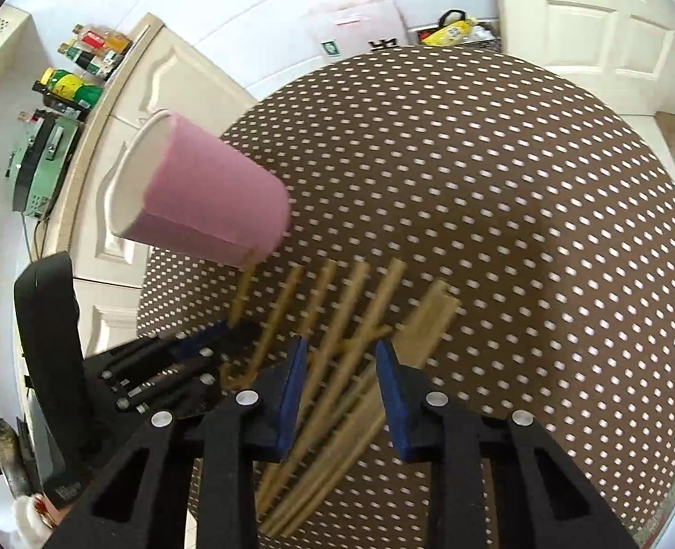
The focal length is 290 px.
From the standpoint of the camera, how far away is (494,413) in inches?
5.03

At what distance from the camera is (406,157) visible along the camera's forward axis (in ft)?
0.564

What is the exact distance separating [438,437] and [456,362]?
89mm

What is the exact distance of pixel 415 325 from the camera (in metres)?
0.155

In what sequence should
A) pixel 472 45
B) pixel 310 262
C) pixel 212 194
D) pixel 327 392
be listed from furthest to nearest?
pixel 472 45
pixel 310 262
pixel 327 392
pixel 212 194

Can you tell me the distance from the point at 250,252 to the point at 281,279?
30 millimetres

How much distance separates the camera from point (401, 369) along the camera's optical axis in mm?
94

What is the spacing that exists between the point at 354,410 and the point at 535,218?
0.511 feet

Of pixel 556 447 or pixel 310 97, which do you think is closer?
pixel 556 447

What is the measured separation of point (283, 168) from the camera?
0.703ft

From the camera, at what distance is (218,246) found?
18.0cm

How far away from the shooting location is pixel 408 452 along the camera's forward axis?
0.204 feet

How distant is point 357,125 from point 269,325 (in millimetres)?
159

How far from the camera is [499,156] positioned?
0.146 meters

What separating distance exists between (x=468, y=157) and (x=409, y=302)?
9.6cm

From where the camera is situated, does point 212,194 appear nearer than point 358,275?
Yes

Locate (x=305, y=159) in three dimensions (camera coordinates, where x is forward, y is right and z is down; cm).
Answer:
(20.7, -2.4, -8.8)

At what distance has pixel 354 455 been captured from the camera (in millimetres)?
157

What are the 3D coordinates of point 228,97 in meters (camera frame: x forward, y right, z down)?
(0.848, -0.399, -0.642)

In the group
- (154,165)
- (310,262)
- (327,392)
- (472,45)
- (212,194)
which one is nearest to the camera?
(154,165)

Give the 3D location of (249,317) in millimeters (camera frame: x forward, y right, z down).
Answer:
(207, -66, 32)

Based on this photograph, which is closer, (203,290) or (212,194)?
(212,194)

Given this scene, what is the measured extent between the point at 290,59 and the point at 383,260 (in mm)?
992
